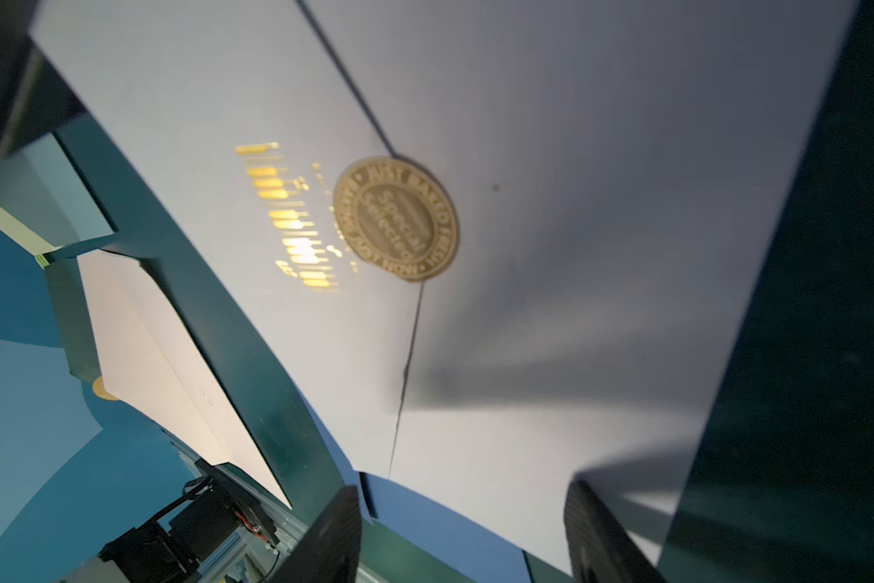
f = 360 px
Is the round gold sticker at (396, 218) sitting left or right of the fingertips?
left

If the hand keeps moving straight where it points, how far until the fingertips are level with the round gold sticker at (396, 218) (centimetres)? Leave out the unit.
1.8

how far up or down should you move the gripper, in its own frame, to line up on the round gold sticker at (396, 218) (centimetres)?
up by 6.7

